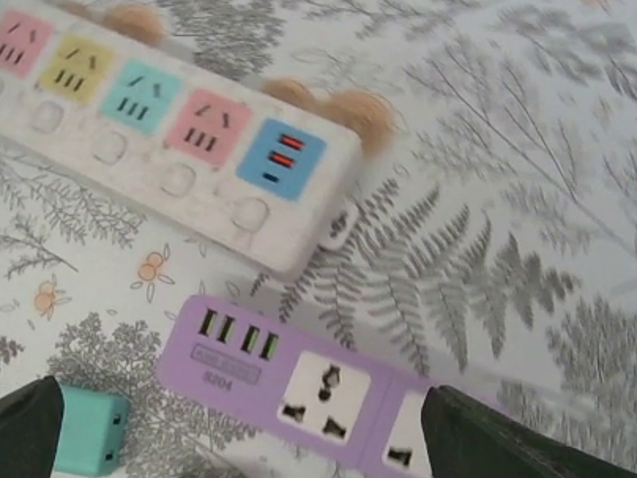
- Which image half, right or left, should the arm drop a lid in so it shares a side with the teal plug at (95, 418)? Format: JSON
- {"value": "left"}
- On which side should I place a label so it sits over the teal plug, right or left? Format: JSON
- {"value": "left"}
